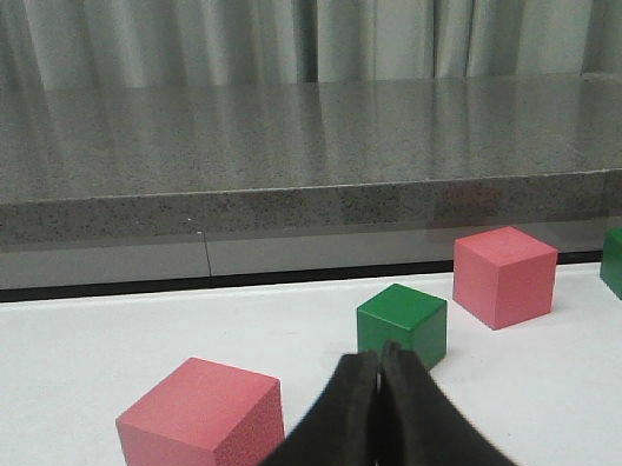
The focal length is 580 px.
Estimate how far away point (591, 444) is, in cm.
35.4
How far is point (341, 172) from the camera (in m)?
0.542
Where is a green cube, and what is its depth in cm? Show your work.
Position in the image: (403, 323)
Edge pixels: (357, 312), (445, 334)
Span in the image = sqrt((445 - 357)^2 + (334 - 312)^2) = 91 px
Real span ≈ 6.6 cm
Distance from the camera = focal length * real span / span in the image = 580 * 6.6 / 91 = 42.1 cm
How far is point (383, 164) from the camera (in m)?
0.562
